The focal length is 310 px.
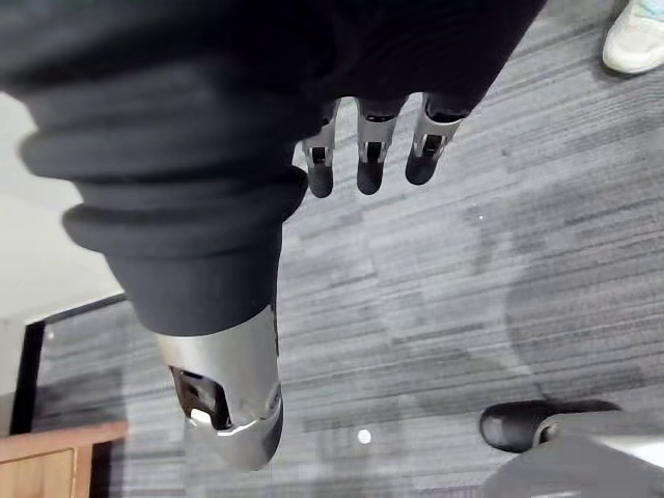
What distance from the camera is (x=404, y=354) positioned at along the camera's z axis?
0.58 m

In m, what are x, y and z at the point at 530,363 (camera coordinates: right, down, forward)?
(0.333, 0.165, 0.502)

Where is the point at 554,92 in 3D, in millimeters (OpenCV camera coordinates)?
(446, -324, 599)

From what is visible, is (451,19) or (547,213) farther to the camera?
(547,213)

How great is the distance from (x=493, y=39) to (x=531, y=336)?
561 mm

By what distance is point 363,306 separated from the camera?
0.63 meters

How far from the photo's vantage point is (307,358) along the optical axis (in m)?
0.65

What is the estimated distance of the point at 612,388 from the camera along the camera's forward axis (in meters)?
0.45

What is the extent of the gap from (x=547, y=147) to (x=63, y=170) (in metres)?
0.72

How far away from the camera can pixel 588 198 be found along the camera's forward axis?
0.53m

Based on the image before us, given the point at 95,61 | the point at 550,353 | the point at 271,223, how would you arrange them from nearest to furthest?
the point at 95,61, the point at 271,223, the point at 550,353

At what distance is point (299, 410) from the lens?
621mm

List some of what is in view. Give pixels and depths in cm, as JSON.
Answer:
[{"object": "grey floor", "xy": [499, 270], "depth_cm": 55.6}]

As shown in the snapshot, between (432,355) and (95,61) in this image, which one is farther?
(432,355)

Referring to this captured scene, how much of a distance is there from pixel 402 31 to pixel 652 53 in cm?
79.5

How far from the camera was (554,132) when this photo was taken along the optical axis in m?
0.58

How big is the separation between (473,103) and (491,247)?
53.1cm

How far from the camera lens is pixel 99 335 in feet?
2.95
